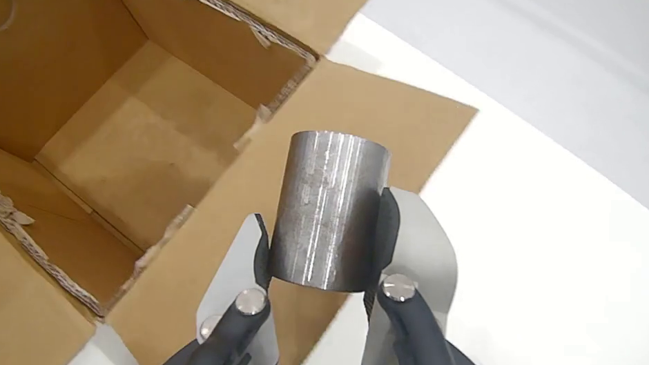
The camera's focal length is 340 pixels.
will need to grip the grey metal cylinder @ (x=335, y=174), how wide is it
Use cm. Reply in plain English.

The grey metal cylinder @ (x=335, y=174) measures 3.2 cm across.

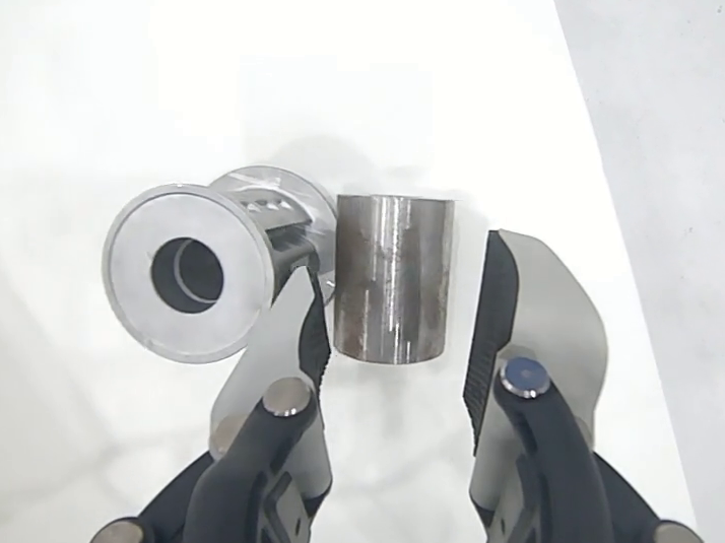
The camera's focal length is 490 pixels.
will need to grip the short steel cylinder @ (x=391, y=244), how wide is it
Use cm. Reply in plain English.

The short steel cylinder @ (x=391, y=244) measures 3.4 cm across.

